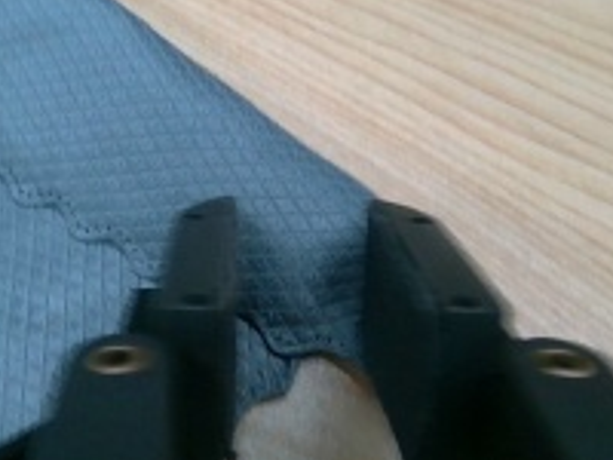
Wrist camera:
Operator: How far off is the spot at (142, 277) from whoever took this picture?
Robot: I'd say 9.7 centimeters.
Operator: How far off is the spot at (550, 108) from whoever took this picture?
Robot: I'd say 14.0 centimeters.
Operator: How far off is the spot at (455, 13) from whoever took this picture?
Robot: I'd say 15.1 centimeters.
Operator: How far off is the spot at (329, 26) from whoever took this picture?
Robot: I'd say 14.6 centimeters.
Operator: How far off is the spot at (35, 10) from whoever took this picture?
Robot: I'd say 11.7 centimeters.
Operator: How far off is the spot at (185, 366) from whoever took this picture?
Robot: I'd say 7.0 centimeters.
